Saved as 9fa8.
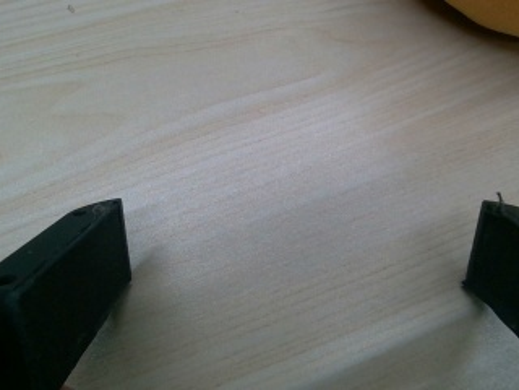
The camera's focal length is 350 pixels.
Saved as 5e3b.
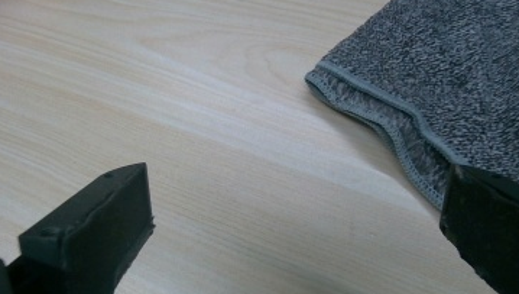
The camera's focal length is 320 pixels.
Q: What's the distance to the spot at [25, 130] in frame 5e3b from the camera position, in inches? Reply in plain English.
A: The depth of the spot at [25, 130] in frame 5e3b is 7.7 inches.
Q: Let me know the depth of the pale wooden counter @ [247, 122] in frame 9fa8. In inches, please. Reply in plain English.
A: From the lens, the pale wooden counter @ [247, 122] in frame 9fa8 is about 4.8 inches away.
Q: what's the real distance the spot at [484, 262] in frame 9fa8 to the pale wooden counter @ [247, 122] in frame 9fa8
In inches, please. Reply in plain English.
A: Measured point to point, the spot at [484, 262] in frame 9fa8 and the pale wooden counter @ [247, 122] in frame 9fa8 are 3.2 inches apart.
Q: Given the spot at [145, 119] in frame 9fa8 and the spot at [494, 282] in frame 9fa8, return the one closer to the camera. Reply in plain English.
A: Of the spot at [145, 119] in frame 9fa8 and the spot at [494, 282] in frame 9fa8, the lower depth value goes to the spot at [494, 282] in frame 9fa8.
